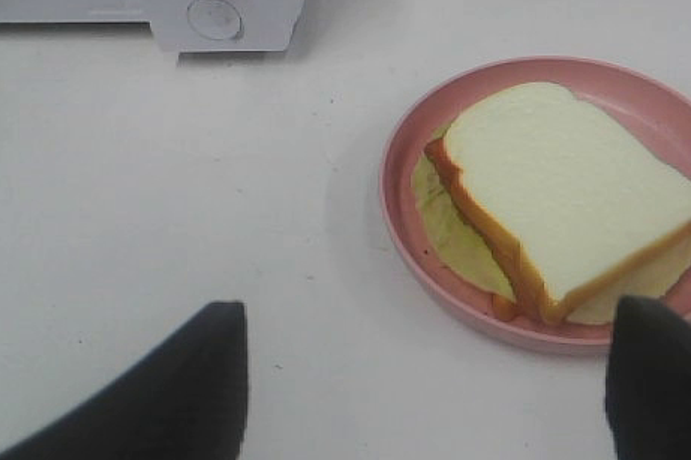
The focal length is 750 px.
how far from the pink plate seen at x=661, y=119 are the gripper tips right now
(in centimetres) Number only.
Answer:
38.7
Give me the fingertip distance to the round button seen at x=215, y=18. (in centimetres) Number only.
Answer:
43.5
